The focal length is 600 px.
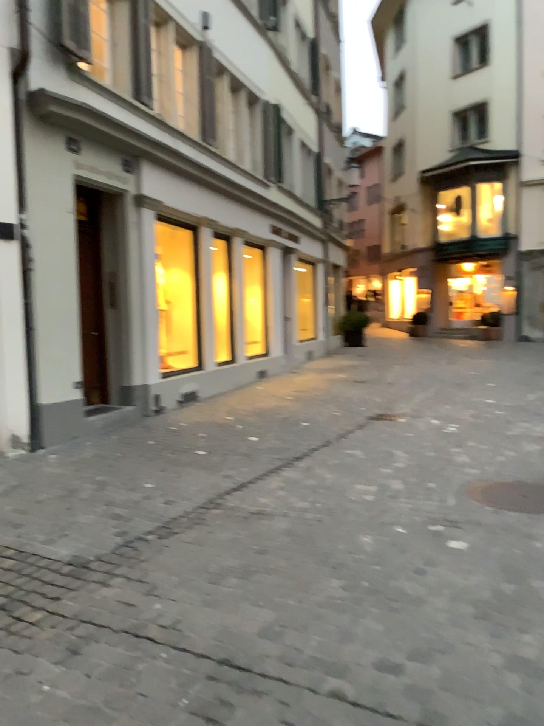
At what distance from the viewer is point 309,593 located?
2.71 meters

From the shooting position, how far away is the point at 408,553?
3107 millimetres

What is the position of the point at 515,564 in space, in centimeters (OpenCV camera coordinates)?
(121, 103, 296)

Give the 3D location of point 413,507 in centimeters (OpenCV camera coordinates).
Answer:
(91, 97, 379)

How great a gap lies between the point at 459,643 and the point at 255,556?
119 centimetres

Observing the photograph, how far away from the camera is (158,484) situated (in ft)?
15.0

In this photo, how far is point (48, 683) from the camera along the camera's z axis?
6.96 ft

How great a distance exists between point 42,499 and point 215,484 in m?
1.24

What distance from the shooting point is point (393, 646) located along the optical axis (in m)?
2.28

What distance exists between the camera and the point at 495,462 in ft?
15.4

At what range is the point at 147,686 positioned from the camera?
2.08 m

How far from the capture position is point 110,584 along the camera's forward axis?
291cm

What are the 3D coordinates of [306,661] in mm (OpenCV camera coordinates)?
(130, 1127, 2207)

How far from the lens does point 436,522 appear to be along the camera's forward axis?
3533mm

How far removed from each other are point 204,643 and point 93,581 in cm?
86
